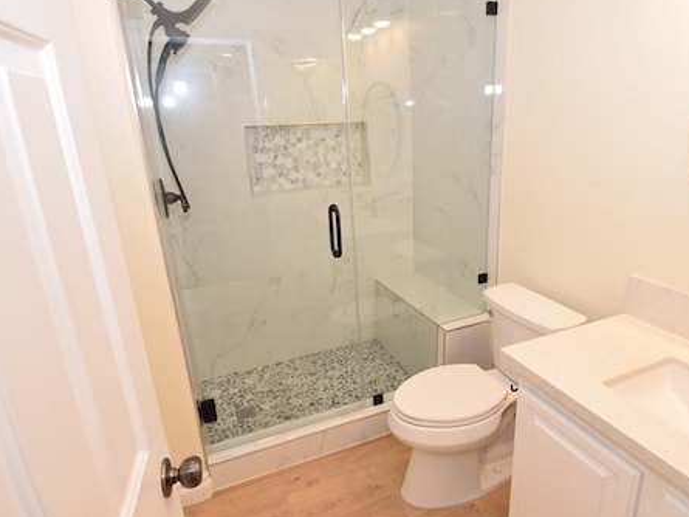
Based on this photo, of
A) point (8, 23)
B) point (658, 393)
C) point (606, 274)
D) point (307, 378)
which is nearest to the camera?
point (8, 23)

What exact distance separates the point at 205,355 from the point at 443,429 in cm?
139

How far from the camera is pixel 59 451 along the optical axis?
449 millimetres

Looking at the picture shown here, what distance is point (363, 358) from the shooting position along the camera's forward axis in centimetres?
263

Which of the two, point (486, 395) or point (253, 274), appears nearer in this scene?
point (486, 395)

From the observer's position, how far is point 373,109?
251 centimetres

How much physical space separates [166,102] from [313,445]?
172 cm

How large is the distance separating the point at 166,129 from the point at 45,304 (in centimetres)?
189

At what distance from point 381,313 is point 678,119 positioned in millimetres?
1810

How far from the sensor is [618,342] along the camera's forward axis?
1.30m

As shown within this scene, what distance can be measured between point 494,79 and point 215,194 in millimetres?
1497

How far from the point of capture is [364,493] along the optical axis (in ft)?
6.13

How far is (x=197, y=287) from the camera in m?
2.41

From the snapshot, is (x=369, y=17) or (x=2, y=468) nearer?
(x=2, y=468)

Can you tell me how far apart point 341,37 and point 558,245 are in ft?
5.02

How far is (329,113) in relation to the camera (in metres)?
2.45

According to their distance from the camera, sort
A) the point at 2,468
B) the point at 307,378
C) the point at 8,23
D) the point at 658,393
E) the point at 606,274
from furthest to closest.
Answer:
1. the point at 307,378
2. the point at 606,274
3. the point at 658,393
4. the point at 8,23
5. the point at 2,468

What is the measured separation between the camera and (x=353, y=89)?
242 centimetres

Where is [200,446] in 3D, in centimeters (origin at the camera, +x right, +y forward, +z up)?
(-58, 190, -78)

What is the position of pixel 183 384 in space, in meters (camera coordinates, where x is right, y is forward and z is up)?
(-0.61, 1.78, -0.49)

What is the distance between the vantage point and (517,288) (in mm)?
1923

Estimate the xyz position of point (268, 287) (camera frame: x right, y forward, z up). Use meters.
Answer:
(-0.43, 2.66, -0.17)

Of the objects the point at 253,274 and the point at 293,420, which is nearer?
the point at 293,420
